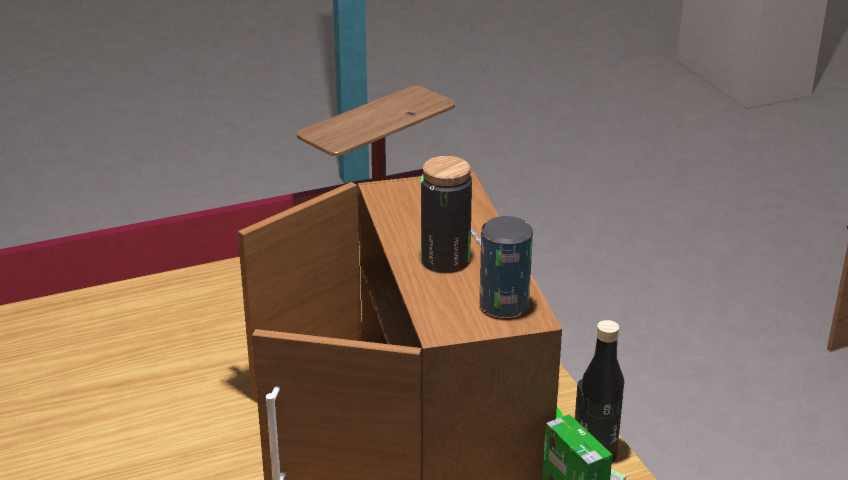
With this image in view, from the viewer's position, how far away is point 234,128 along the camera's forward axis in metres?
4.533

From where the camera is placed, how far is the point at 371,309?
2127 mm

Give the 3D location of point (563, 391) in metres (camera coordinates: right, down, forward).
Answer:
(0.223, 0.242, 2.062)

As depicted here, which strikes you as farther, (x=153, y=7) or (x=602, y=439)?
(x=153, y=7)

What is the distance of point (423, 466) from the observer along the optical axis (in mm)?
1734

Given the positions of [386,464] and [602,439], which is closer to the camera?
[386,464]

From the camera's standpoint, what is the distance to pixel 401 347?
5.367 feet

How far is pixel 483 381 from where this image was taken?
168.3cm

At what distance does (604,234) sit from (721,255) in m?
0.352

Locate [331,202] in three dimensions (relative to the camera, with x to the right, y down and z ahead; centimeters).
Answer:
(-14.2, -5.8, 197.9)

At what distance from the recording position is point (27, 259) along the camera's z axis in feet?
7.375

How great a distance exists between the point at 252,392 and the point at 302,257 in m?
0.236

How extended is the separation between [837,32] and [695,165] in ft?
4.642

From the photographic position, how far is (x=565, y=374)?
2.100 m

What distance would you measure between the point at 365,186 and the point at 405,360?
44.1 centimetres

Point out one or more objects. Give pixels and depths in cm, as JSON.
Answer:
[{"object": "bottle", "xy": [603, 390], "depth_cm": 183.6}]

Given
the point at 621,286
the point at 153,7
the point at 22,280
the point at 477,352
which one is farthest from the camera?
the point at 153,7

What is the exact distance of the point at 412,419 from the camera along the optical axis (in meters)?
1.680
